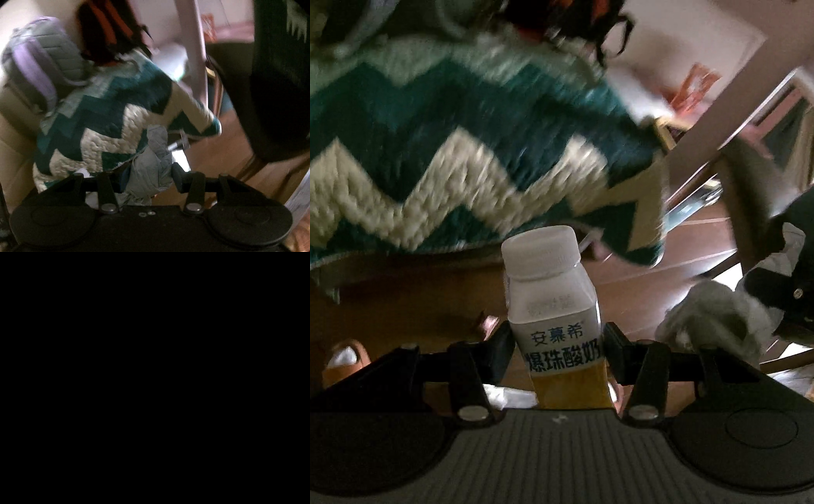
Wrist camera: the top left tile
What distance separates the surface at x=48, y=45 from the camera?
About 362 millimeters.
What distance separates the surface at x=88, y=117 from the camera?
About 432 millimeters.
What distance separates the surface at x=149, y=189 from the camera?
About 122 millimeters.
